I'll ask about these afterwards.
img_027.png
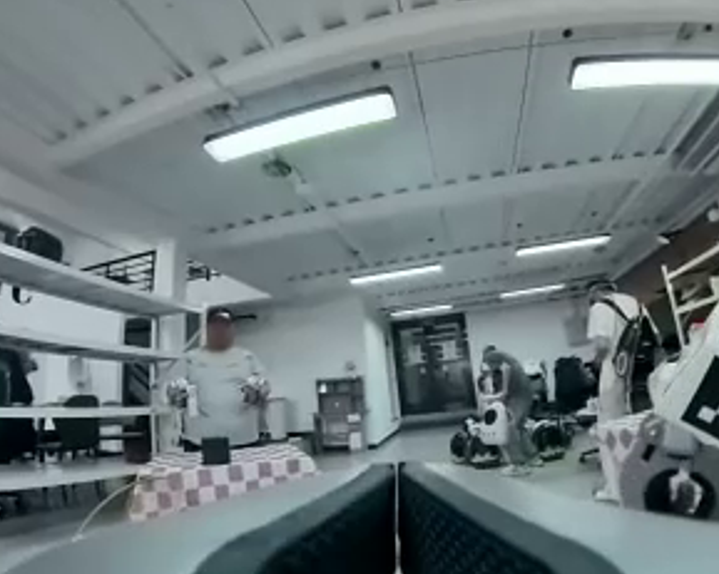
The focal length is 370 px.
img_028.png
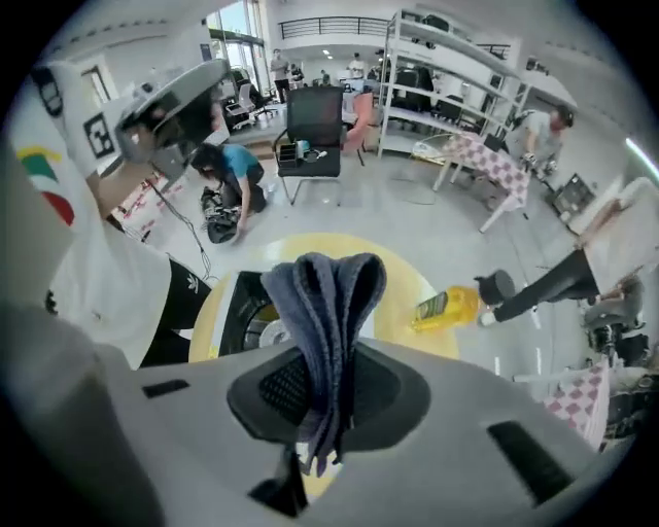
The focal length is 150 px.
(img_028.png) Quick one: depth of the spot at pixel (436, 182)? 1.53 m
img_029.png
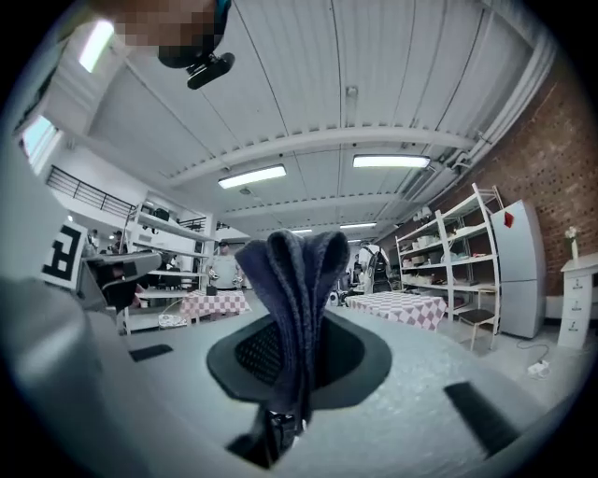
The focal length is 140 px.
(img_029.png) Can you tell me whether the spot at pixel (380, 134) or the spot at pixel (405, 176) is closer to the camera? The spot at pixel (380, 134)
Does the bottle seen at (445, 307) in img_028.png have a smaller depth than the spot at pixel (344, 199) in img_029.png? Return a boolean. True
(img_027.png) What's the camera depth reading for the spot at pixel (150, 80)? 1.99 m
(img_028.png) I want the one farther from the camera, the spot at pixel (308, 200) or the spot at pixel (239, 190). The spot at pixel (308, 200)
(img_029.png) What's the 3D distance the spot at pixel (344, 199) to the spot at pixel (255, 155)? 2.43 m
